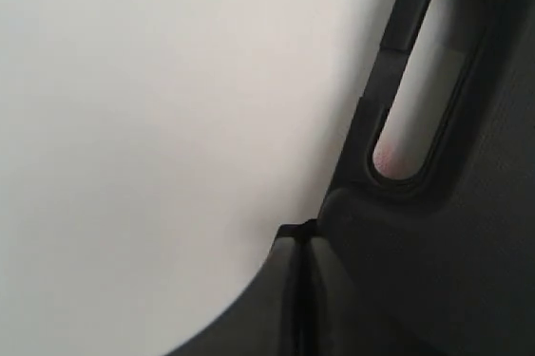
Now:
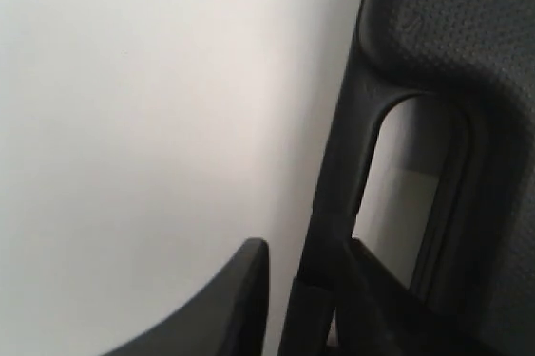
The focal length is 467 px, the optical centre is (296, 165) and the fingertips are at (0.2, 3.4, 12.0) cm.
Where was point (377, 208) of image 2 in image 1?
[419, 77]
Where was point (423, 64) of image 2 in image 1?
out of view
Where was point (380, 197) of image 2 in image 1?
[423, 69]
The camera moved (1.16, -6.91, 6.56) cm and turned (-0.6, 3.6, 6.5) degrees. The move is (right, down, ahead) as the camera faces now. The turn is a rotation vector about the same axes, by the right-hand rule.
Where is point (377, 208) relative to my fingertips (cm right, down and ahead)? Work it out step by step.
In image 1: (419, 77)
Lens distortion: small
Corrected for the turn = (419, 77) rotated by (0.6, -3.6, -6.5) degrees = (378, 62)
Shift in y = 62 - 208 = -146 px
Pixels from centre = 62 - 165 = -103 px
Depth = (focal length * move down - pixels from centre * move ahead) / shift = (467 * (-6.91) - (-103) * 6.56) / (-146) = (-3226.97 - (-675.68)) / (-146) = -2551.29 / (-146) = 17.5 cm
Right of the camera = (x - centre x) * depth / focal length = (377 - 296) * 17.5 / 467 = 3.0 cm
Down from the camera = (y - centre y) * depth / focal length = (208 - 165) * 17.5 / 467 = 1.6 cm
From the fingertips = (right, down, depth) - fingertips = (3.0, 1.6, 17.5) - (0.2, 3.4, 12.0) = (2.8, -1.8, 5.5) cm
Would closing now pinch that exact spot? no
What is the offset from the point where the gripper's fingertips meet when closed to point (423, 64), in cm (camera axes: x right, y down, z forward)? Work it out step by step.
In image 1: out of view, so can't triangulate
Estimated depth: about 10.6 cm
Right of the camera = (x - centre x) * depth / focal length = (423 - 296) * 10.6 / 467 = 2.9 cm
Down from the camera = (y - centre y) * depth / focal length = (64 - 165) * 10.6 / 467 = -2.3 cm
From the fingertips = (right, down, depth) - fingertips = (2.9, -2.3, 10.6) - (0.2, 3.4, 12.0) = (2.7, -5.7, -1.4) cm
Would closing now pinch that exact spot? no
